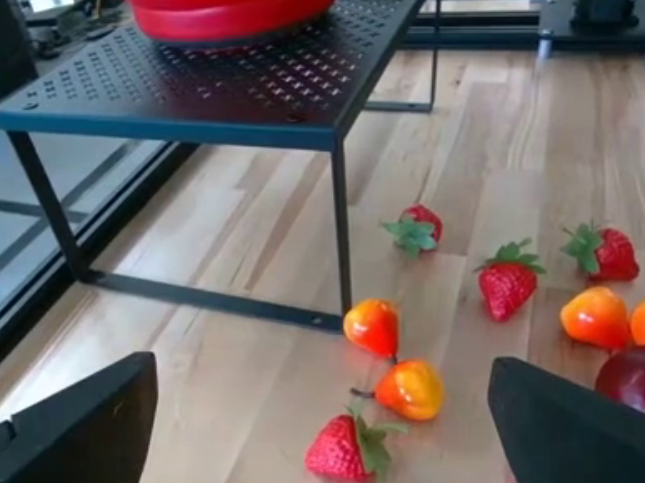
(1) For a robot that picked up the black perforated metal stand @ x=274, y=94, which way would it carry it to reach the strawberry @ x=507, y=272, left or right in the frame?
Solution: right
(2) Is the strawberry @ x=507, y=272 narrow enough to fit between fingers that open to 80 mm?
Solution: Yes.
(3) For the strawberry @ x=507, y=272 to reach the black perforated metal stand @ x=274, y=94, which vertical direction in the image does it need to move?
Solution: up
